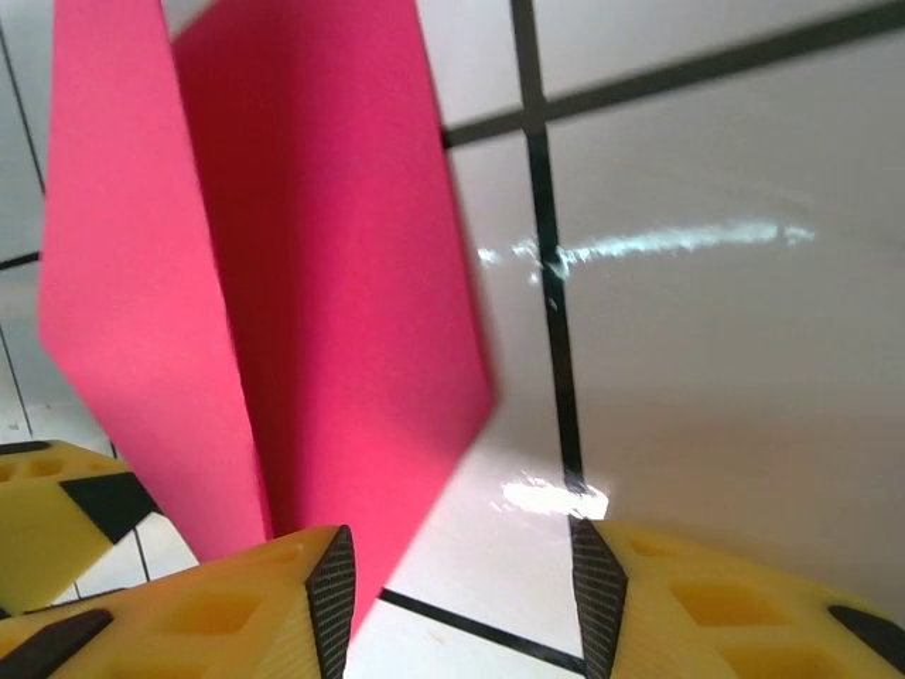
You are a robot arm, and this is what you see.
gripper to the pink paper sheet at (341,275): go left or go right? Left.
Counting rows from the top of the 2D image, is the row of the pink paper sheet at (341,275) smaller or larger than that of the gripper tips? Smaller.
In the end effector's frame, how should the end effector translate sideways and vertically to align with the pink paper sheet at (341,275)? Left: 2.6 centimetres, up: 3.2 centimetres.
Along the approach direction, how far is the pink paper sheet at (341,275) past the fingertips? 4.6 centimetres.
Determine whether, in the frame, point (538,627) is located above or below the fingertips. Below.
